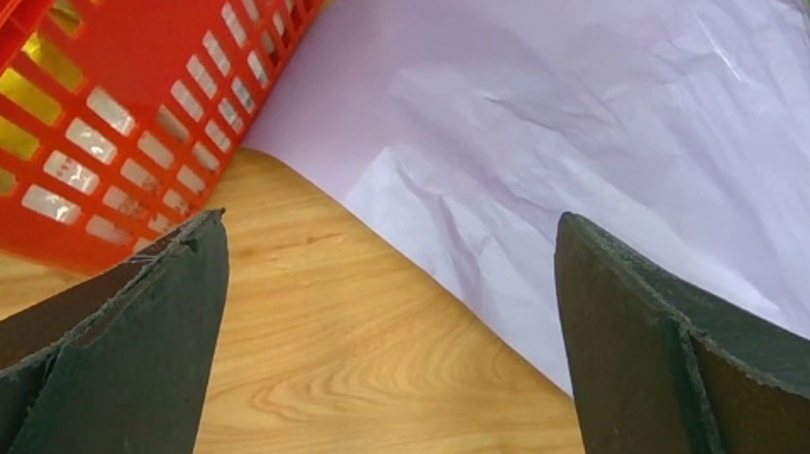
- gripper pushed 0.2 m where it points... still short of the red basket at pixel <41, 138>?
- Nope
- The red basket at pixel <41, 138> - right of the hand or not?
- Nope
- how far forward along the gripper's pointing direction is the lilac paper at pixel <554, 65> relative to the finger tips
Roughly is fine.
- I'd say 0.23 m.
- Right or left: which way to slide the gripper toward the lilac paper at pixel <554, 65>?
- Right for the lilac paper at pixel <554, 65>.
